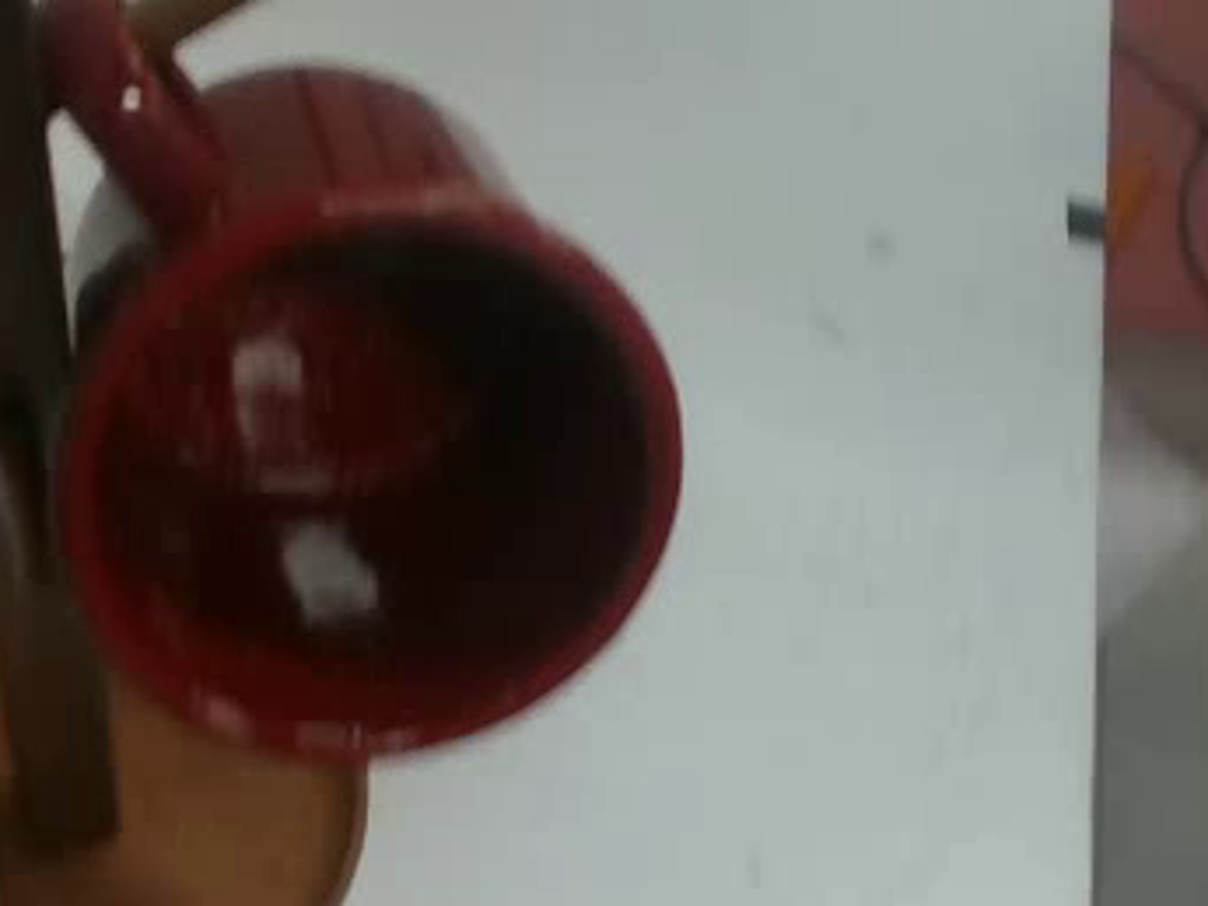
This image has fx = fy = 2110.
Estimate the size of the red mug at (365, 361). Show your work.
True size ≈ 11.8 cm
Edge pixels: (357, 70), (377, 748)
Size in pixels = √((377 - 357)² + (748 - 70)²) = 678 px
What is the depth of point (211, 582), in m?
0.382
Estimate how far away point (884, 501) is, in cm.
64.6
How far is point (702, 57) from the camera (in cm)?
73.0
